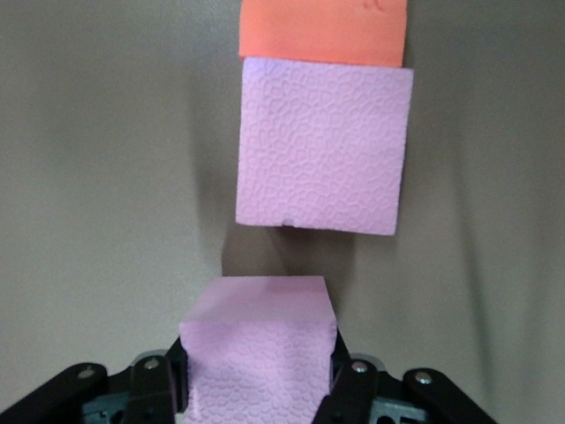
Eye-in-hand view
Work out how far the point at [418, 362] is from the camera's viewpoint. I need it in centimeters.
20.0
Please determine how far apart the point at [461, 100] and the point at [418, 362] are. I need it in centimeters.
14.9
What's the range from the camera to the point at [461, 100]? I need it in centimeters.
17.7
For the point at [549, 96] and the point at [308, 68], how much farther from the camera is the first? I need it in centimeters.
5.7
